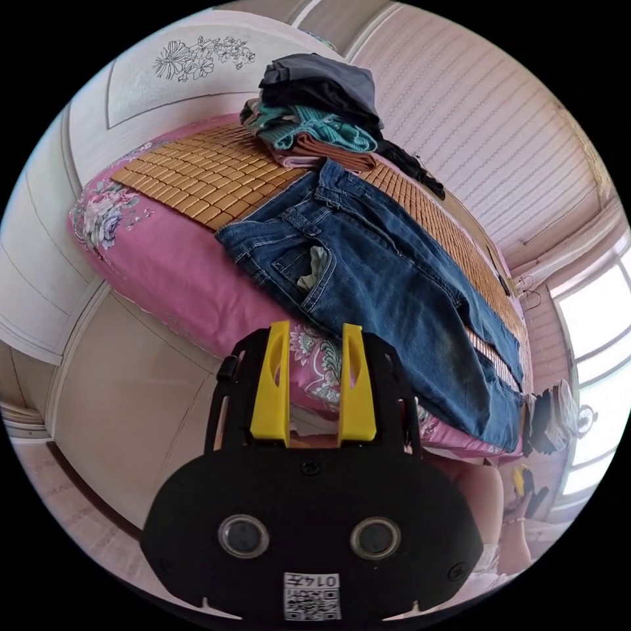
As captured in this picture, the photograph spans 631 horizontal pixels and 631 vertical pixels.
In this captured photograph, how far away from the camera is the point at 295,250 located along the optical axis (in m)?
0.243

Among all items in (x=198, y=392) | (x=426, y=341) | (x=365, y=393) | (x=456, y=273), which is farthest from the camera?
(x=198, y=392)

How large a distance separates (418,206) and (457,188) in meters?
1.563

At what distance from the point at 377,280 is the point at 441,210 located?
0.903 meters

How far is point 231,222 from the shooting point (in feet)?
0.787

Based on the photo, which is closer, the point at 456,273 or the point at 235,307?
the point at 235,307

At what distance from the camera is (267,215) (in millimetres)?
257

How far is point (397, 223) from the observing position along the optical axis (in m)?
0.353

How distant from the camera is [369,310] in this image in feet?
0.817

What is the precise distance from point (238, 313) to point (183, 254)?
11.8 centimetres

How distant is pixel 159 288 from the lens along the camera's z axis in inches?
7.79

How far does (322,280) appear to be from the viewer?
22.7 centimetres

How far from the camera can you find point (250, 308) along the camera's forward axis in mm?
219

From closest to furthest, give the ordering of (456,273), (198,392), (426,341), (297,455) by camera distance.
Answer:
(297,455) → (426,341) → (456,273) → (198,392)

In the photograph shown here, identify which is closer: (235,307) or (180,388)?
(235,307)

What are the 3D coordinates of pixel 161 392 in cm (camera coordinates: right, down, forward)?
(-60.2, 27.5, 53.1)

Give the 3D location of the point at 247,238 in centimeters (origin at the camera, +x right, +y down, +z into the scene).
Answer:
(-8.4, -10.0, 20.2)

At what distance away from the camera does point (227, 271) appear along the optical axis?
8.60 inches

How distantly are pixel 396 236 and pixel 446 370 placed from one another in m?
0.276

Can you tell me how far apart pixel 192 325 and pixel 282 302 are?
0.419ft

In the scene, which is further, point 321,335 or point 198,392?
point 198,392

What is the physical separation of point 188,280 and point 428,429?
1.543 ft

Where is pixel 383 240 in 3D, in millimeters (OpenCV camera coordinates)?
(125, -151, 316)
